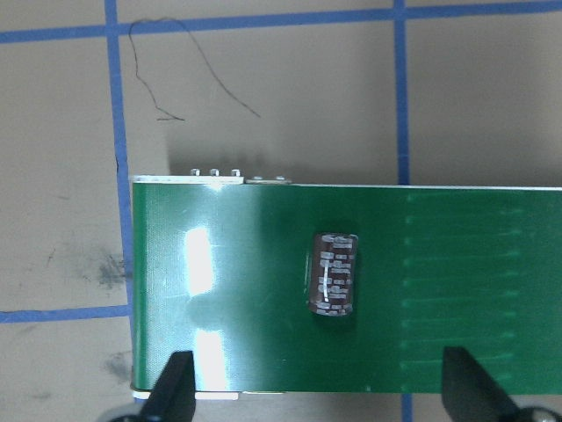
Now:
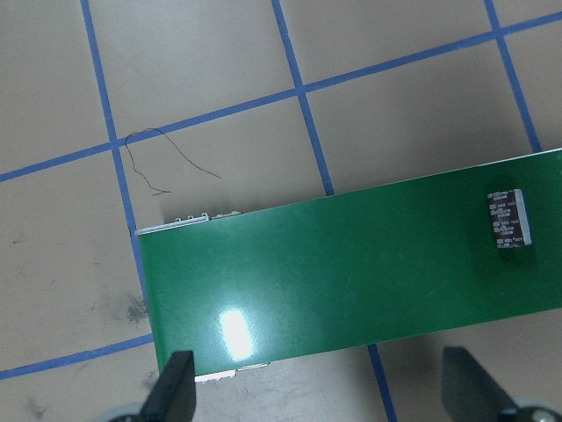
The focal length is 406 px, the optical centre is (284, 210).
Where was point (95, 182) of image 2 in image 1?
[76, 81]
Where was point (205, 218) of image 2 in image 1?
[237, 180]
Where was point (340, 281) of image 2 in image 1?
[409, 308]
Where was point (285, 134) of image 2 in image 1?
[364, 75]
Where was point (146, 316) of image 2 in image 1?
[122, 282]
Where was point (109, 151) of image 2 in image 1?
[103, 39]
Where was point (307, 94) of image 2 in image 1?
[408, 22]
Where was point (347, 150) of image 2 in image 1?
[443, 118]
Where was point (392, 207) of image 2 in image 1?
[506, 221]
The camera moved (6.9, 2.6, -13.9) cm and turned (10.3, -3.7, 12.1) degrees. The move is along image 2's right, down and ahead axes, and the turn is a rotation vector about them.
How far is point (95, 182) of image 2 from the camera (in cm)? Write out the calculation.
Same point in image 1: (76, 81)
Lens distortion: small
With the camera's turn undone = (76, 81) rotated by (-10.3, 3.7, -12.1) degrees = (100, 200)
Disparity in y = 200 - 182 = 18 px
Pixels from centre = 200 - 210 = -10 px
Depth = (focal length × move down - pixels from centre × move ahead) / disparity = (406 × 2.6 - (-10) × (-13.9)) / 18 = (1055.6 - 139) / 18 = 916.6 / 18 = 50.9 cm
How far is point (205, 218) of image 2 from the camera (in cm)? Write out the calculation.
Same point in image 1: (237, 180)
Lens distortion: small
With the camera's turn undone = (237, 180) rotated by (-10.3, 3.7, -12.1) degrees = (266, 260)
Disparity in x = 266 - 205 = 61 px
Pixels from centre = 266 - 284 = -18 px
Depth = (focal length × move right - pixels from centre × move ahead) / disparity = (406 × 6.9 - (-18) × (-13.9)) / 61 = (2801.4 - 250.2) / 61 = 2551.2 / 61 = 41.8 cm
